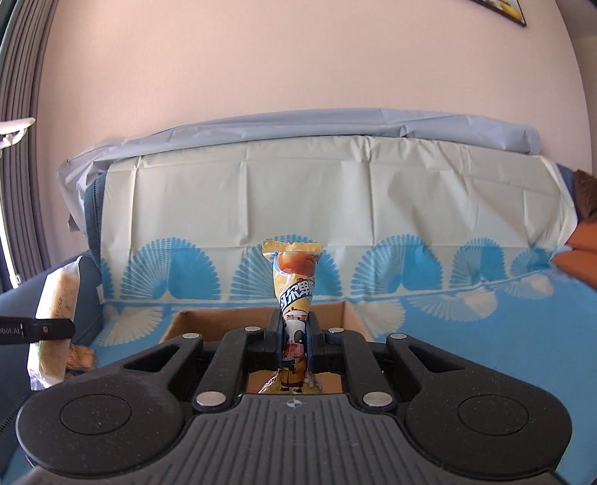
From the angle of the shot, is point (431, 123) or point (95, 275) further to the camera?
point (431, 123)

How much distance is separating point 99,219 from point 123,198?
3.69 inches

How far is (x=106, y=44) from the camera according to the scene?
676 mm

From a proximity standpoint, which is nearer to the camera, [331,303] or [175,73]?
[331,303]

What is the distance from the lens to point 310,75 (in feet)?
2.637

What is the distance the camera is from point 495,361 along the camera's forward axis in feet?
1.373

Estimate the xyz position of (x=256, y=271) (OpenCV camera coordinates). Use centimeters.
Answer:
(-10.1, 7.2, 68.2)

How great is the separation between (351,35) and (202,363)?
3.476 ft

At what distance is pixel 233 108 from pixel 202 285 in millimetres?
550

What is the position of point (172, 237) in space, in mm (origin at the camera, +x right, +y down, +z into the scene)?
(-317, -13, 663)

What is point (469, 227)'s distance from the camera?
747 millimetres

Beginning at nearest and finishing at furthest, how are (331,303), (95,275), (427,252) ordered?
(331,303) → (95,275) → (427,252)

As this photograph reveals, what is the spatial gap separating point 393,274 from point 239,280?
15.56 inches

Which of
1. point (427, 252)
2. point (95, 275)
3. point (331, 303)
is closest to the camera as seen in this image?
point (331, 303)

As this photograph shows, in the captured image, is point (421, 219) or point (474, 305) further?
point (421, 219)

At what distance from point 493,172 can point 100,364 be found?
3.986ft

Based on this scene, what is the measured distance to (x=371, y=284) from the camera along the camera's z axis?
0.711 metres

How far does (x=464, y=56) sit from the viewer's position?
815 millimetres

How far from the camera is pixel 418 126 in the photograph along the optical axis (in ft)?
2.500

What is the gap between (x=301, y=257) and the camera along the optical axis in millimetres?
141

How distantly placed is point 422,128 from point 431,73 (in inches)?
11.98

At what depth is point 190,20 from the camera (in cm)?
71.1

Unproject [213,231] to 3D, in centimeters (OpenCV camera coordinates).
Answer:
(-21.0, -2.8, 67.5)
